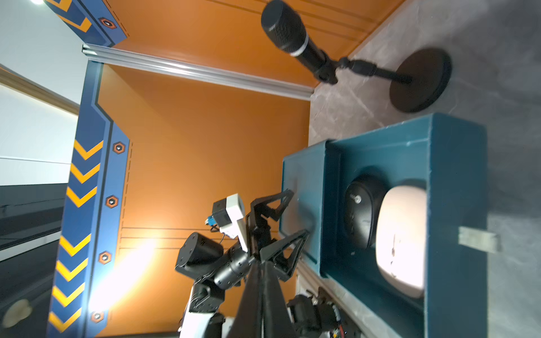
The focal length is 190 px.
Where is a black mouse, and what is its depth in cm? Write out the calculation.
Location: (367, 190)
Endpoints: (353, 243), (371, 175)
Size in the image = √((371 − 353)² + (243 − 175)²) = 70 px
Actual size ≈ 9.6 cm
Depth = focal length × actual size / size in the image = 190 × 9.6 / 70 = 26.1 cm
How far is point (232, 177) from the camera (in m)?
0.830
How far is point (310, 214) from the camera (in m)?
0.320
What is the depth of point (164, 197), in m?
0.757
